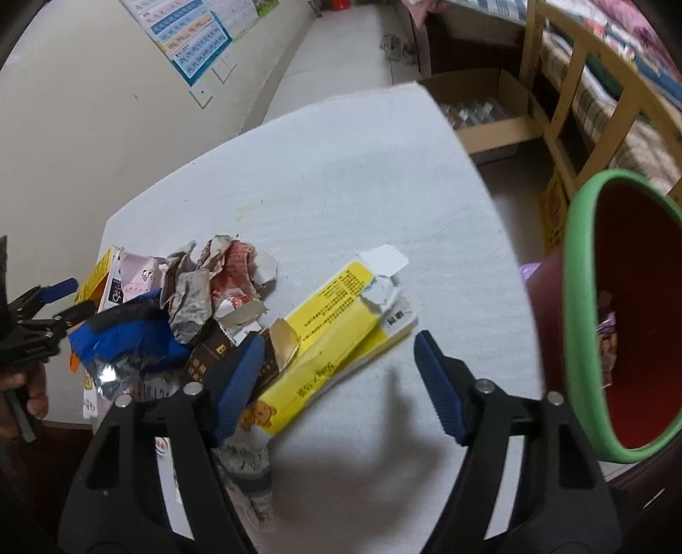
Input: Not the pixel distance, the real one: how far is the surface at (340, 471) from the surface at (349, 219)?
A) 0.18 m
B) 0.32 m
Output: A) 0.18 m
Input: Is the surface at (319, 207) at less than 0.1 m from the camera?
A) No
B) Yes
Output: A) No
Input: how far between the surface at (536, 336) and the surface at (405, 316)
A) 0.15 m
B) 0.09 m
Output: B) 0.09 m
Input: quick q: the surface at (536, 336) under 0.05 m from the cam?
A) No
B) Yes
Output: A) No
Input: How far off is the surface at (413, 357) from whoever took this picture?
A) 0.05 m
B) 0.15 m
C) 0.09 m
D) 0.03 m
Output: B) 0.15 m
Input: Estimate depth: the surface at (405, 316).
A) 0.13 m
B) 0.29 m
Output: A) 0.13 m
